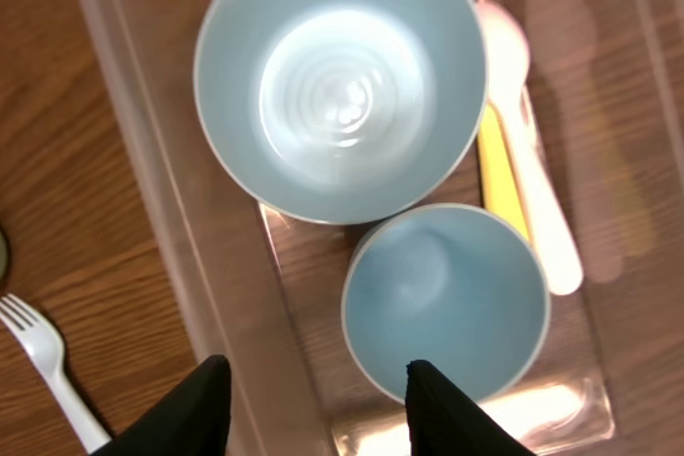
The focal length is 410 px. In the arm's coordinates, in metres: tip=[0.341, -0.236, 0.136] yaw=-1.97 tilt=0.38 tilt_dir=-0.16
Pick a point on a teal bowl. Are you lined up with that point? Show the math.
Teal bowl: pixel (341, 82)
Going straight down, the gripper lands at: (343, 266)
Error right in the picture ~ -0.002 m
Error up in the picture ~ 0.099 m
Picture right, in the arm's axes = (cos(yaw), sin(yaw)) = (cos(-1.97), sin(-1.97)) = (-0.389, -0.921)
Picture up, in the arm's axes = (-sin(yaw), cos(yaw)) = (0.921, -0.389)
Move = error right * picture right + error up * picture up = -0.002 * (-0.389, -0.921) + 0.099 * (0.921, -0.389) = (0.092, -0.037) m
Target = tip + move = (0.341, -0.236) + (0.092, -0.037) = (0.433, -0.273) m
Length of the move = sqrt(0.092**2 + (-0.037)**2) = 0.099 m
Lined up (within 0.02 m)? 0.099 >= 0.02, so no
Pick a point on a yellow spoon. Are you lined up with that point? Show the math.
Yellow spoon: pixel (502, 198)
Going straight down, the gripper lands at: (343, 266)
Error right in the picture ~ 0.085 m
Error up in the picture ~ 0.040 m
Picture right, in the arm's axes = (cos(yaw), sin(yaw)) = (cos(-1.97), sin(-1.97)) = (-0.389, -0.921)
Picture up, in the arm's axes = (-sin(yaw), cos(yaw)) = (0.921, -0.389)
Move = error right * picture right + error up * picture up = 0.085 * (-0.389, -0.921) + 0.040 * (0.921, -0.389) = (0.004, -0.094) m
Target = tip + move = (0.341, -0.236) + (0.004, -0.094) = (0.345, -0.330) m
Length of the move = sqrt(0.004**2 + (-0.094)**2) = 0.094 m
Lined up (within 0.02 m)? 0.094 >= 0.02, so no
